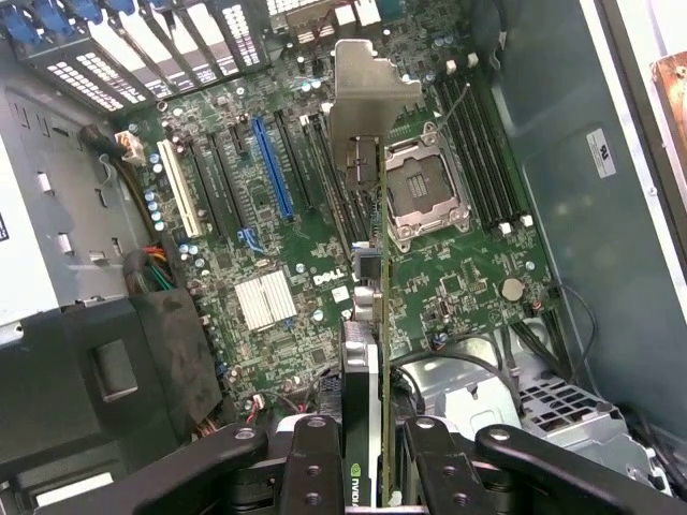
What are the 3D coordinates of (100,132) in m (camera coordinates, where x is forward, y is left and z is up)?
(0.344, 0.199, 0.107)

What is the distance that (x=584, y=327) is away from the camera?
0.355m

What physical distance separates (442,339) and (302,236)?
15.4 centimetres

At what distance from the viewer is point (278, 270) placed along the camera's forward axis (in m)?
0.372

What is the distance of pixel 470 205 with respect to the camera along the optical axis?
1.231ft

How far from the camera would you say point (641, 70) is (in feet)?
0.749

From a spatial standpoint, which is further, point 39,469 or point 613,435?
point 613,435

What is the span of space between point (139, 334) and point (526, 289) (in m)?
0.313

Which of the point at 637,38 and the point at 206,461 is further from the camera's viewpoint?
the point at 637,38

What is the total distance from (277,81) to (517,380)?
0.349 m

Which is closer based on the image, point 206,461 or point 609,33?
point 206,461

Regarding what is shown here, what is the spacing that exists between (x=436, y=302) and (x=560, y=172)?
144 millimetres

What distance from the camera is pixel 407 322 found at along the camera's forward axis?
37.5cm

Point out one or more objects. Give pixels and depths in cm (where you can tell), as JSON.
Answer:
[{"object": "CPU socket", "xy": [424, 188], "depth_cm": 37.3}, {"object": "gpu", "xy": [368, 322]}, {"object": "motherboard", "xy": [268, 215], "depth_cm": 37.1}]

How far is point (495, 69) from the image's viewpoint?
36.1cm

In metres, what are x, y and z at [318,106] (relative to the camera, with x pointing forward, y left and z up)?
(0.372, 0.022, 0.138)

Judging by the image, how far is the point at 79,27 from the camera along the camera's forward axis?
0.261 meters

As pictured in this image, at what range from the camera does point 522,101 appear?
341 millimetres
